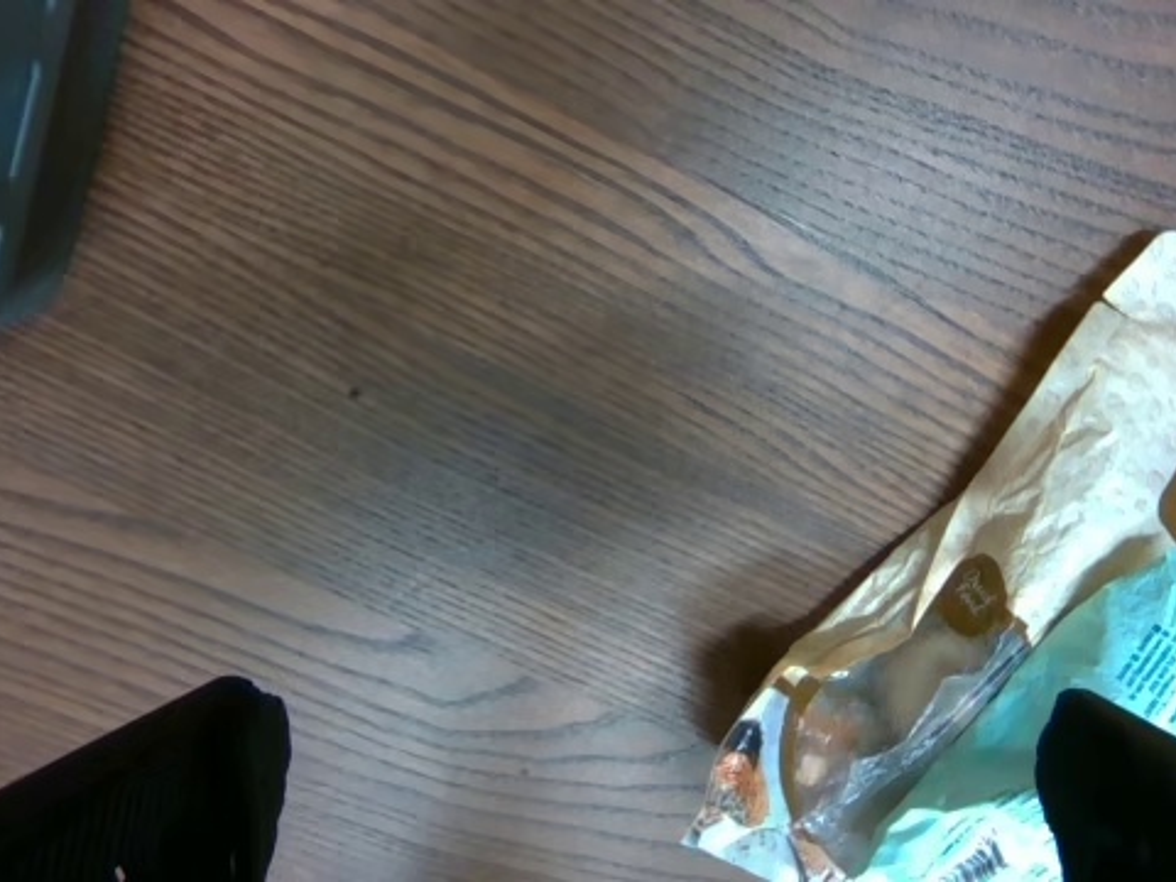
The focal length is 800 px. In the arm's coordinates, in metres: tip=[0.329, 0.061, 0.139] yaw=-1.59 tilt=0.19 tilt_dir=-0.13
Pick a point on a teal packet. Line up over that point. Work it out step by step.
Teal packet: pixel (1150, 648)
Going straight down, the gripper lands at: (640, 428)
Gap right in the picture: about 0.128 m
Gap up in the picture: about -0.044 m
Picture right, in the arm's axes = (cos(yaw), sin(yaw)) = (cos(-1.59), sin(-1.59)) = (-0.019, -1.000)
Picture up, in the arm's axes = (-sin(yaw), cos(yaw)) = (1.000, -0.019)
Move = gap right * picture right + gap up * picture up = 0.128 * (-0.019, -1.000) + (-0.044) * (1.000, -0.019) = (-0.046, -0.127) m
Target = tip + move = (0.329, 0.061) + (-0.046, -0.127) = (0.283, -0.066) m
Length of the move = sqrt((-0.046)^2 + (-0.127)^2) = 0.135 m
Lined up before moving (within 0.02 m)? 0.135 >= 0.02, so no
